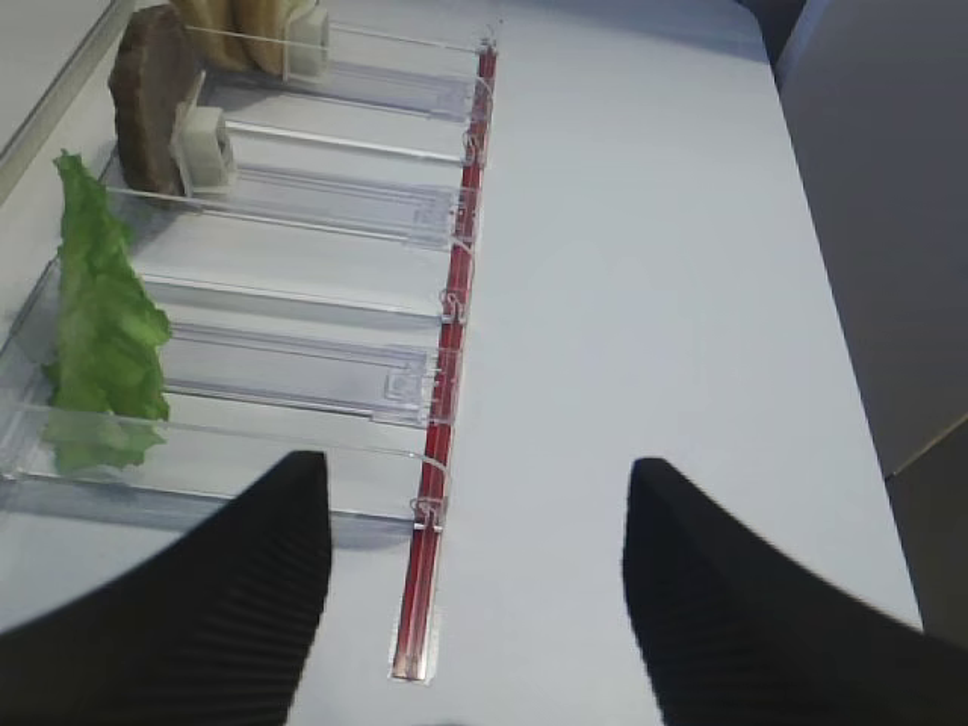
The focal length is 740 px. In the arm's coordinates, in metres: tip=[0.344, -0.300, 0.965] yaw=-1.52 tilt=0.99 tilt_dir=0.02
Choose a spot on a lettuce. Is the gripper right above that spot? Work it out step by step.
Lettuce: pixel (99, 325)
Going straight down, the gripper lands at: (459, 691)
Gap right in the picture ≈ -0.127 m
Gap up in the picture ≈ 0.100 m
Picture right, in the arm's axes = (cos(yaw), sin(yaw)) = (cos(-1.52), sin(-1.52)) = (0.051, -0.999)
Picture up, in the arm's axes = (-sin(yaw), cos(yaw)) = (0.999, 0.051)
Move = gap right * picture right + gap up * picture up = -0.127 * (0.051, -0.999) + 0.100 * (0.999, 0.051) = (0.093, 0.132) m
New position = tip + move = (0.344, -0.300) + (0.093, 0.132) = (0.437, -0.168) m
Length of the move = sqrt(0.093^2 + 0.132^2) = 0.161 m
Lined up (within 0.02 m)? 0.161 >= 0.02, so no
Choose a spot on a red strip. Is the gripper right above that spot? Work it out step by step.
Red strip: pixel (452, 347)
Going straight down, the gripper lands at: (459, 691)
Gap right in the picture ≈ -0.006 m
Gap up in the picture ≈ 0.150 m
Picture right, in the arm's axes = (cos(yaw), sin(yaw)) = (cos(-1.52), sin(-1.52)) = (0.051, -0.999)
Picture up, in the arm's axes = (-sin(yaw), cos(yaw)) = (0.999, 0.051)
Move = gap right * picture right + gap up * picture up = -0.006 * (0.051, -0.999) + 0.150 * (0.999, 0.051) = (0.150, 0.014) m
New position = tip + move = (0.344, -0.300) + (0.150, 0.014) = (0.494, -0.286) m
Length of the move = sqrt(0.150^2 + 0.014^2) = 0.151 m
Lined up (within 0.02 m)? 0.151 >= 0.02, so no
